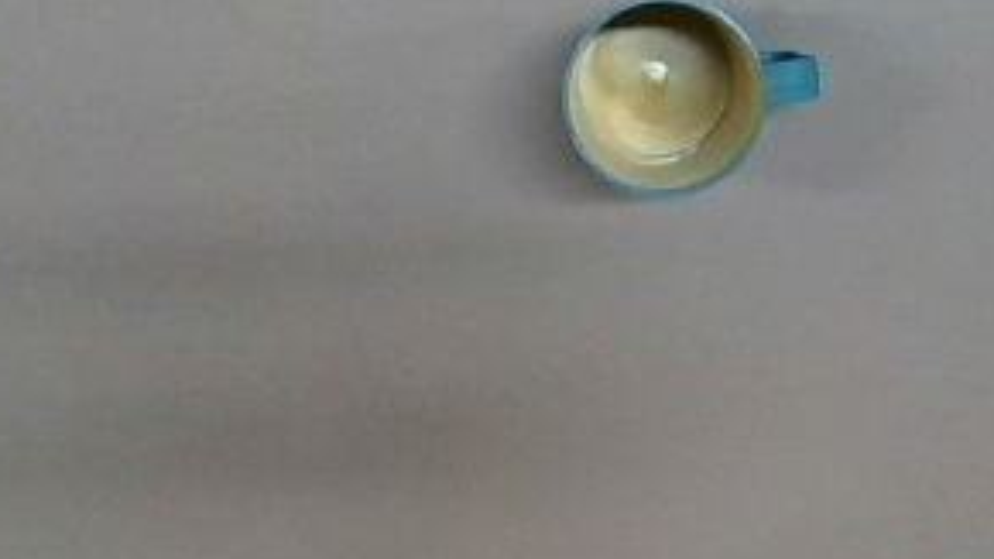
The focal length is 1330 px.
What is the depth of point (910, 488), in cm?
65.9
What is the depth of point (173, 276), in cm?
65.5
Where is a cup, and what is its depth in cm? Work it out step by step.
Location: (670, 97)
Edges: (587, 163), (739, 29)
Apparent size = sqrt((739 - 587)^2 + (163 - 29)^2) = 203 px
Actual size: about 9.2 cm
Distance from the camera = focal length * actual size / apparent size = 1330 * 9.2 / 203 = 60.3 cm
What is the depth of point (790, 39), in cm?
62.1
